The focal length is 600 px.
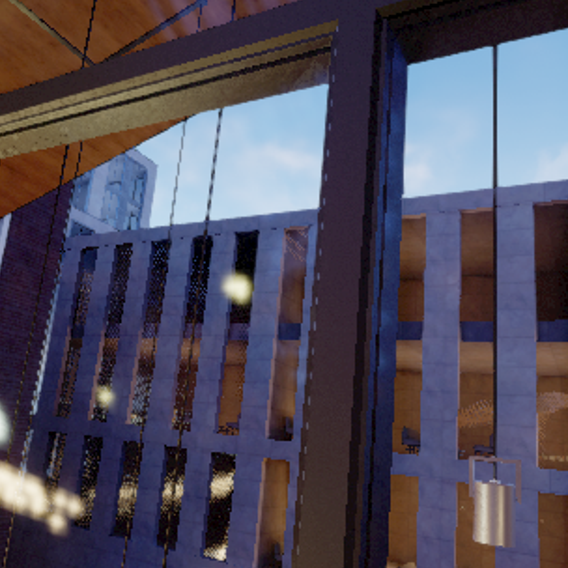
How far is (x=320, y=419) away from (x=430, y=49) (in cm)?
84

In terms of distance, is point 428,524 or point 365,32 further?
point 428,524

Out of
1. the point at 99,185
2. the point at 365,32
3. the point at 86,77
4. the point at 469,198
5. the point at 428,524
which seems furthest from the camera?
the point at 99,185

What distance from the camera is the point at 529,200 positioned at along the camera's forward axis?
59.7 ft

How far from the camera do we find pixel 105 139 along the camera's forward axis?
5.62 meters

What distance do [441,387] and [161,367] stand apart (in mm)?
10239

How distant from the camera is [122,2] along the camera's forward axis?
4295 mm

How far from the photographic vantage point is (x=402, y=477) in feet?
79.7

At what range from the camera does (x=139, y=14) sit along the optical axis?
4.42 metres

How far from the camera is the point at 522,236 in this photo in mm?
18032

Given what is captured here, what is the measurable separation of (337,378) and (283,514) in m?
21.1

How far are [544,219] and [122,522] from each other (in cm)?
1985

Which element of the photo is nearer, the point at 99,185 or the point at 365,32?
the point at 365,32

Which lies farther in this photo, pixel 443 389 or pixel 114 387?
pixel 114 387

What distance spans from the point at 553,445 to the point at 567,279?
6.22 meters

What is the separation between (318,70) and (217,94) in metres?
0.28

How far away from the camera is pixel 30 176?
5.90m

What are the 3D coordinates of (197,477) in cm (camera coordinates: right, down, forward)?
(-307, 669, 2034)

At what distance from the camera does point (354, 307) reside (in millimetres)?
1094

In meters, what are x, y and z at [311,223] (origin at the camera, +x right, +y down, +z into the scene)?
(0.85, -2.11, 21.15)

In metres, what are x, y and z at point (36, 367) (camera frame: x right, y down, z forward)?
(-7.63, 2.56, 17.61)

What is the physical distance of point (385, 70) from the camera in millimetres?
1236

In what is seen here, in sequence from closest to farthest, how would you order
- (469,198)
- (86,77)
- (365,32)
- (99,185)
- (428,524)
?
(365,32) → (86,77) → (428,524) → (469,198) → (99,185)
